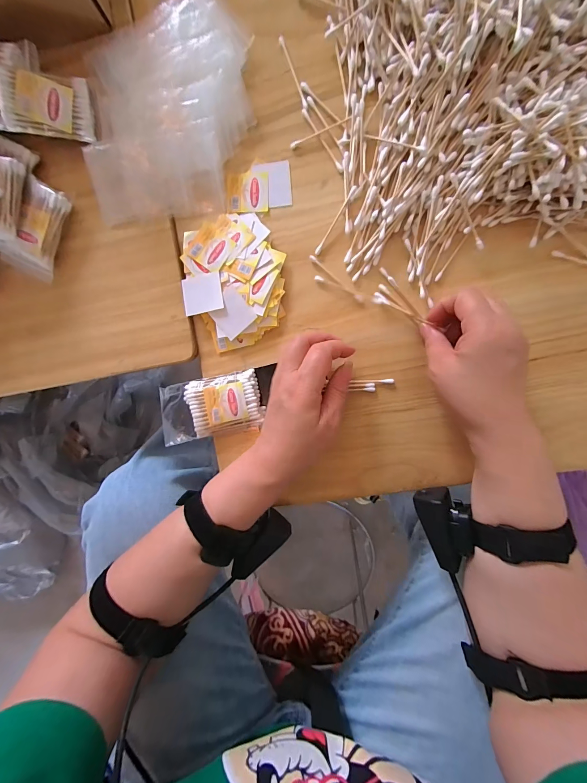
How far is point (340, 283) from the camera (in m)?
0.316
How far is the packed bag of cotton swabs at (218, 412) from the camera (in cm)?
34.1
